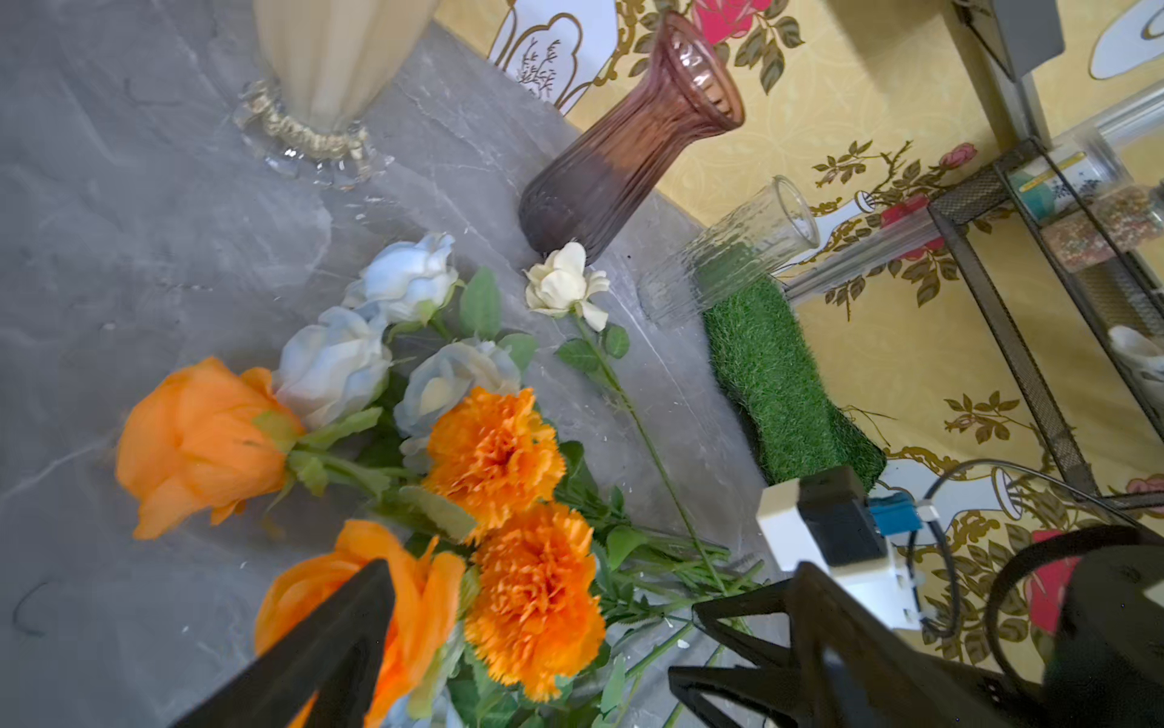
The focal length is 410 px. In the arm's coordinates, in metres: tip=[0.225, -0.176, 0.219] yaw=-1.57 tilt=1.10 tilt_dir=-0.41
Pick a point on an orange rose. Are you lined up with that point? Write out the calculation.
Orange rose: pixel (416, 599)
Where the gripper would land, going straight down: (450, 584)
Offset right in the picture ≈ -0.012 m
Offset up in the picture ≈ -0.004 m
Picture right, in the arm's axes = (cos(yaw), sin(yaw)) = (cos(-1.57), sin(-1.57)) = (0.001, -1.000)
Picture up, in the arm's axes = (-sin(yaw), cos(yaw)) = (1.000, 0.001)
Move = offset right × picture right + offset up × picture up = -0.012 × (0.001, -1.000) + (-0.004) × (1.000, 0.001) = (-0.004, 0.012) m
Target = tip + move = (0.225, -0.176) + (-0.004, 0.012) = (0.221, -0.164) m
Length of the move = √((-0.004)² + 0.012²) = 0.013 m
Lined up (within 0.02 m)? 0.013 < 0.02, so yes
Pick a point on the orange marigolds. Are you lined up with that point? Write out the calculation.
Orange marigolds: pixel (535, 599)
Where the gripper would land, going straight down: (450, 584)
Offset right in the picture ≈ 0.045 m
Offset up in the picture ≈ -0.006 m
Picture right, in the arm's axes = (cos(yaw), sin(yaw)) = (cos(-1.57), sin(-1.57)) = (0.001, -1.000)
Picture up, in the arm's axes = (-sin(yaw), cos(yaw)) = (1.000, 0.001)
Move = offset right × picture right + offset up × picture up = 0.045 × (0.001, -1.000) + (-0.006) × (1.000, 0.001) = (-0.006, -0.045) m
Target = tip + move = (0.225, -0.176) + (-0.006, -0.045) = (0.219, -0.221) m
Length of the move = √((-0.006)² + (-0.045)²) = 0.045 m
Lined up (within 0.02 m)? 0.045 ≥ 0.02, so no
